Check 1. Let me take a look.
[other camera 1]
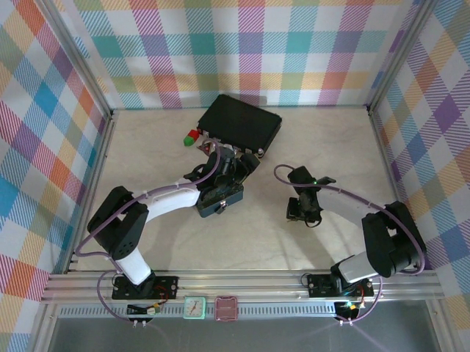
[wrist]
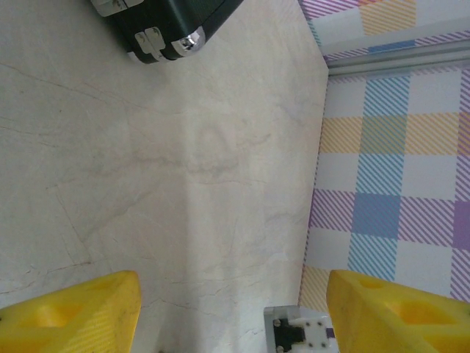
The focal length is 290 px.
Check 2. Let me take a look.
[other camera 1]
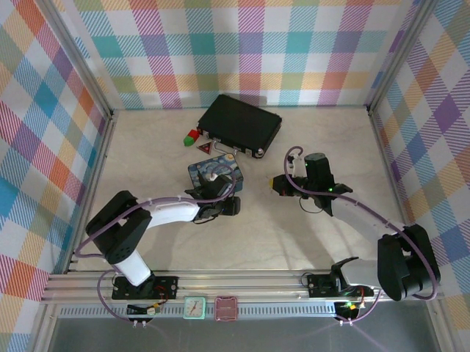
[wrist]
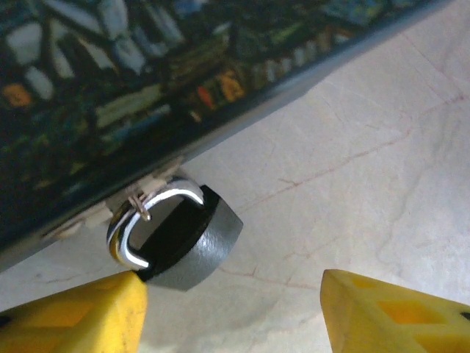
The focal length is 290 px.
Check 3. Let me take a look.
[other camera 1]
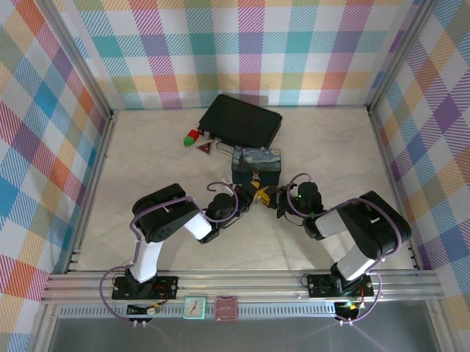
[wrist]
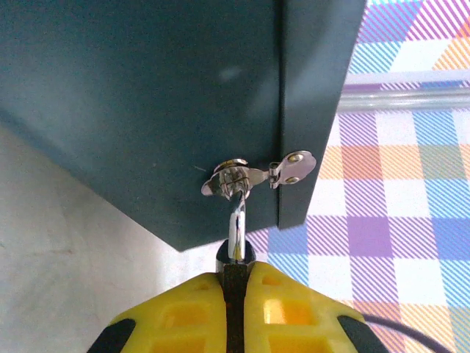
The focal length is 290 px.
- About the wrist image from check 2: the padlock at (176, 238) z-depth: 8.8 centimeters
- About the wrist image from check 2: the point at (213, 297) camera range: 10.8 centimeters
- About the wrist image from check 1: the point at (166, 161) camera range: 25.0 centimeters
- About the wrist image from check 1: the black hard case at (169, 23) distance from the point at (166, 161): 11.5 centimeters
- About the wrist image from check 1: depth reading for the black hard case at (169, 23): 16.7 centimeters
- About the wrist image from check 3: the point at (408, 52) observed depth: 59.6 centimeters
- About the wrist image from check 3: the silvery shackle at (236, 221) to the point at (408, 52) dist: 68.5 centimeters
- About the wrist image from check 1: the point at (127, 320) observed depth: 8.3 centimeters
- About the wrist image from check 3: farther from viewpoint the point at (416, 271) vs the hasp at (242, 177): the point at (416, 271)
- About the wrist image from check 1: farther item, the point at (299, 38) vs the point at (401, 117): the point at (401, 117)
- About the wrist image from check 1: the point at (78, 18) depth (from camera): 17.8 centimeters
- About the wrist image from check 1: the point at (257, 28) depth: 36.8 centimeters
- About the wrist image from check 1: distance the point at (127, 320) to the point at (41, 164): 12.6 centimeters
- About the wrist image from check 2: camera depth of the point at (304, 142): 11.9 centimeters
